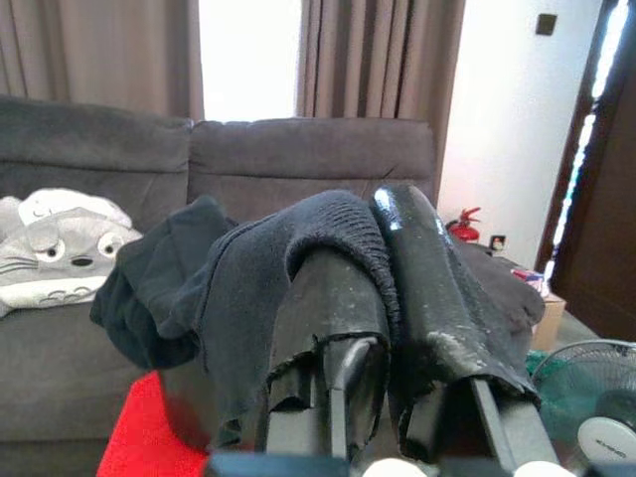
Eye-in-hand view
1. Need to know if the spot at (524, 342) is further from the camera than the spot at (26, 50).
no
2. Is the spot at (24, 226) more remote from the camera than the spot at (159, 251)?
yes
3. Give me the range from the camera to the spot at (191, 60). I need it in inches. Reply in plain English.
The spot at (191, 60) sits 58.8 inches from the camera.
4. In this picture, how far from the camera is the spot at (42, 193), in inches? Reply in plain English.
In this image, the depth of the spot at (42, 193) is roughly 42.7 inches.
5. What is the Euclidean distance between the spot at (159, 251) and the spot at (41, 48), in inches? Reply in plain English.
The distance of the spot at (159, 251) from the spot at (41, 48) is about 57.2 inches.
